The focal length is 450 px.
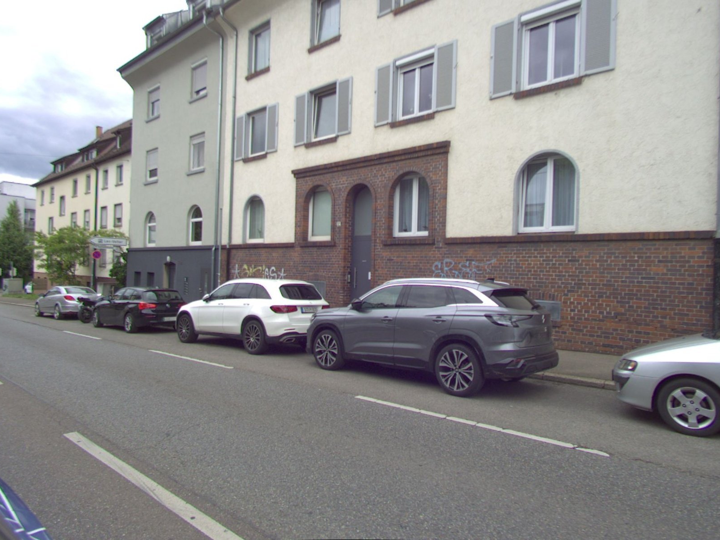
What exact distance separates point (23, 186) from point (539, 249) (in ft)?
251

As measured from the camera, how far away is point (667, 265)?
827 centimetres

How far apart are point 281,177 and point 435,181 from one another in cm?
630

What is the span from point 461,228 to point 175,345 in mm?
7611

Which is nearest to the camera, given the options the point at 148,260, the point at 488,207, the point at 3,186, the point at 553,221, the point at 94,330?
the point at 553,221

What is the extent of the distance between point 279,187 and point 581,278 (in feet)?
33.6

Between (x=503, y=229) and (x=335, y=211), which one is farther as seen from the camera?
(x=335, y=211)

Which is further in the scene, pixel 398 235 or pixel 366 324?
pixel 398 235

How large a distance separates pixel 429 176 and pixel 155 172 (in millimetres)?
16481

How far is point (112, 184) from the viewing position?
33.3 metres

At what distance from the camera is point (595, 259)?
355 inches

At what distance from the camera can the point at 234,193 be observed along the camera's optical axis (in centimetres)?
1747

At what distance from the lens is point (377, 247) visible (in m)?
12.7

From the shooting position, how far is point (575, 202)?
953 centimetres

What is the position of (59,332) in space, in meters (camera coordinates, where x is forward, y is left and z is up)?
(13.77, 9.27, -1.87)

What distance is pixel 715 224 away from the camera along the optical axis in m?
7.84

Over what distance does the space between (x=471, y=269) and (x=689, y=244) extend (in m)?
4.20

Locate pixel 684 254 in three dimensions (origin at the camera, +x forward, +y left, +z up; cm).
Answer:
(810, -581, 27)

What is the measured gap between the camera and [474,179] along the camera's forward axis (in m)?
10.8

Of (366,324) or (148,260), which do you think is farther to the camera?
(148,260)

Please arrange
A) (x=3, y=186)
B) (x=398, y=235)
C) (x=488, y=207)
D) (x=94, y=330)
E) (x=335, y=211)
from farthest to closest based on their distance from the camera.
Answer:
(x=3, y=186) > (x=94, y=330) > (x=335, y=211) > (x=398, y=235) > (x=488, y=207)

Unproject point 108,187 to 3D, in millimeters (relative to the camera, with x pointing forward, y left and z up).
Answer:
(33700, 18962, 6066)

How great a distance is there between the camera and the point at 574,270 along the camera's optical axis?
30.5ft
